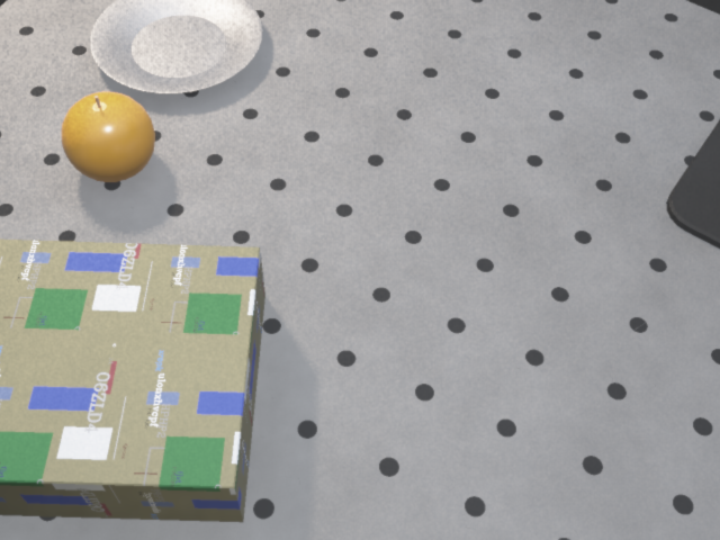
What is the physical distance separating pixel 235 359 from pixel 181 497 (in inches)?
3.39

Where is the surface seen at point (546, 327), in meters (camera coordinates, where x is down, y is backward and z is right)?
(0.041, -0.596, 0.133)

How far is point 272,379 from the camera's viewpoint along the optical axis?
566mm

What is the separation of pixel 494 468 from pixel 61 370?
27.7cm

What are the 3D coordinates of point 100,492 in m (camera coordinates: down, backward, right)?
(0.126, -0.470, -0.147)

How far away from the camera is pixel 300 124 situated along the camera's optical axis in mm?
704

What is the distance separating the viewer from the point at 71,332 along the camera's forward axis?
51.3cm

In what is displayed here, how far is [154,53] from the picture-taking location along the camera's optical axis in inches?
29.26

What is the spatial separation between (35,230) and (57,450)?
22.3cm

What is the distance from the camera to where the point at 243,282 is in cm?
53.8

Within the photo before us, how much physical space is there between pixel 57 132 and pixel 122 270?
0.212 m

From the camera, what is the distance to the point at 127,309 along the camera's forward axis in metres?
0.524

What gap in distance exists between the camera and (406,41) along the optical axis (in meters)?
0.769

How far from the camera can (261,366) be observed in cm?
57.2

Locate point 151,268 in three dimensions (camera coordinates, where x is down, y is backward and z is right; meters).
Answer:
(-0.001, -0.543, -0.137)

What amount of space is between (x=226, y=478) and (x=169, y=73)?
0.403 metres

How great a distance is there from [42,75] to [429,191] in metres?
0.357

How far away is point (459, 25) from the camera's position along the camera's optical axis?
784 millimetres
